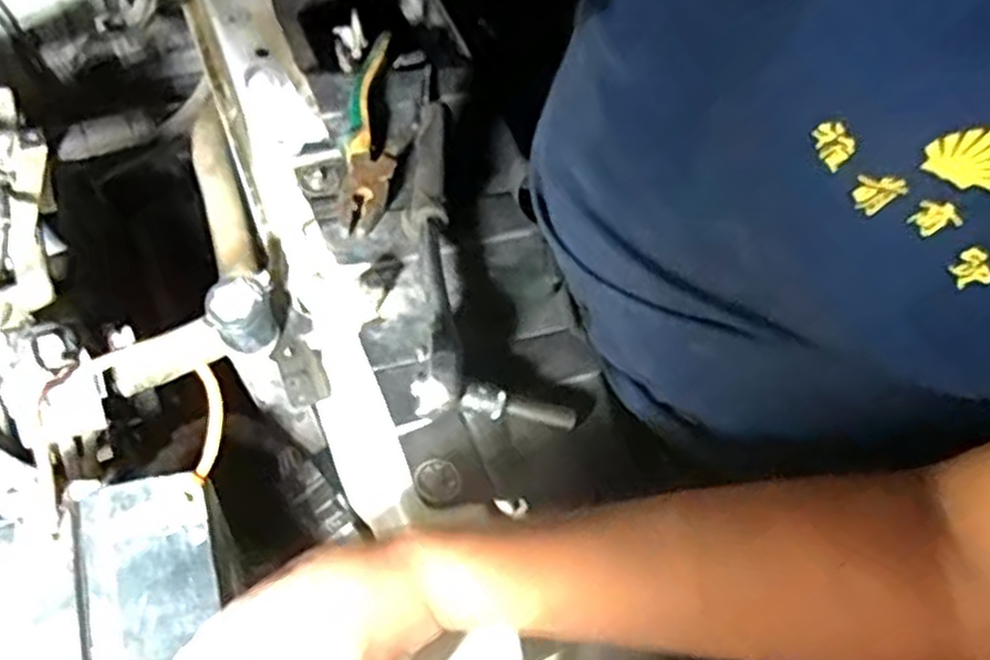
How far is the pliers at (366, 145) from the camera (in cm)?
61.0
